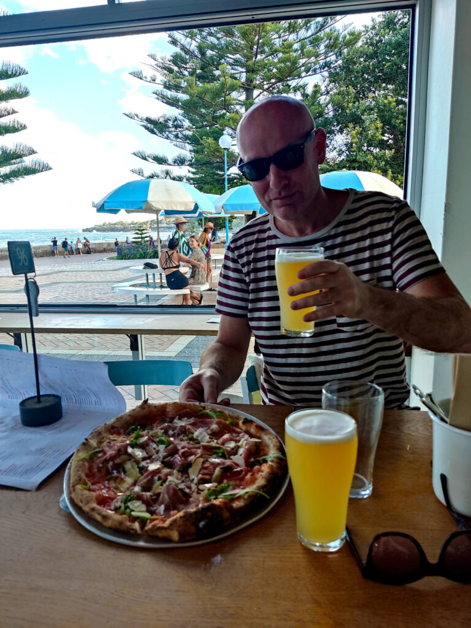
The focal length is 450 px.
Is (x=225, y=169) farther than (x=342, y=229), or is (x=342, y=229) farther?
(x=225, y=169)

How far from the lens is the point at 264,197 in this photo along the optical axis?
1.73m

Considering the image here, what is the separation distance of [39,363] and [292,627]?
1171mm

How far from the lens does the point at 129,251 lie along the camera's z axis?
6.29 meters

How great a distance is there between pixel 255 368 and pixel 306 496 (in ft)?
5.38

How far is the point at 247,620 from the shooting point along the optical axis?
64 cm

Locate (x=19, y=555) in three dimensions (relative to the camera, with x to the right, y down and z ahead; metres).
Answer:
(-0.38, 0.43, 0.79)

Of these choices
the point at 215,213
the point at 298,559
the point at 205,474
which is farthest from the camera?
the point at 215,213

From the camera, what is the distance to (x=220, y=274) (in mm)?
1930

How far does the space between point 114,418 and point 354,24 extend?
10.5 ft

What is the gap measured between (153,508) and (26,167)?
4.18 meters

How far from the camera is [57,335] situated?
6.87 meters

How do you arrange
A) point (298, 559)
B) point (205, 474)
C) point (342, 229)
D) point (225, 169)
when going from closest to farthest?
point (298, 559), point (205, 474), point (342, 229), point (225, 169)

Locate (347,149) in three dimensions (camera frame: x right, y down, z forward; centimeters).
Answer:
(86, -126, 345)

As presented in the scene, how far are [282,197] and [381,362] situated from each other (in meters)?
0.72

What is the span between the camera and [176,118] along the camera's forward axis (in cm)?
406

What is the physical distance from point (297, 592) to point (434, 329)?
2.96ft

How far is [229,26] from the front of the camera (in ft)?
10.4

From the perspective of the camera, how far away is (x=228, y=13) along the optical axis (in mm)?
2986

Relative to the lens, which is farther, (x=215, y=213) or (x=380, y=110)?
(x=215, y=213)

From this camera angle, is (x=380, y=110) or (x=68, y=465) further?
(x=380, y=110)

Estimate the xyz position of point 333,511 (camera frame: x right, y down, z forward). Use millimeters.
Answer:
(168, 336, 762)

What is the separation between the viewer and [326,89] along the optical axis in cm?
338
